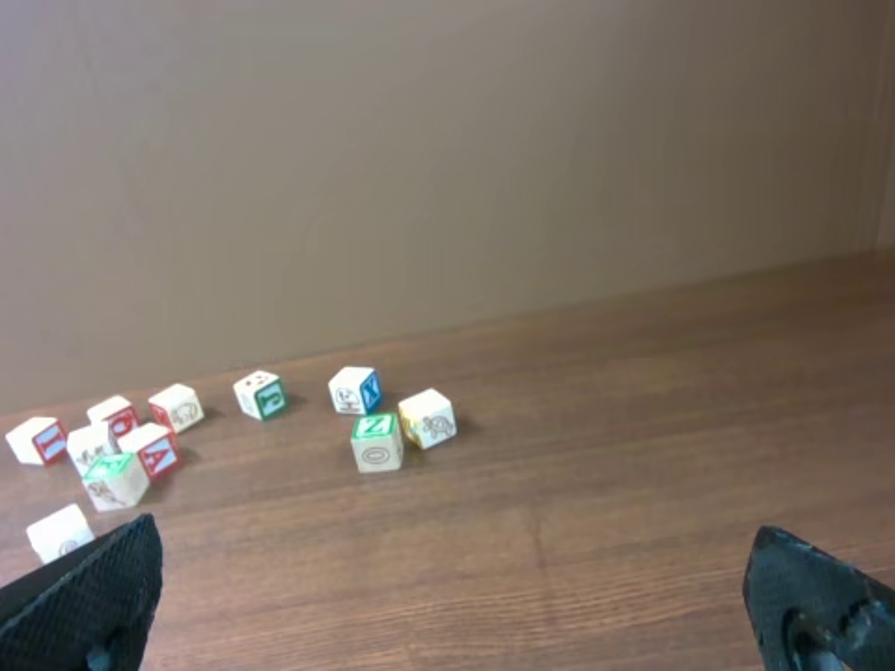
Horizontal position check: is the pale cube @ (60, 532) right or left of the green-trimmed cube @ (375, 429) in the image?
Answer:
left
Would you say the green-trimmed cube @ (375, 429) is wider than 2.4 centimetres?
Answer:
Yep.
Relative to where the pale cube @ (60, 532) is in the frame, is the green-trimmed cube @ (375, 429) up or down?
Answer:
up
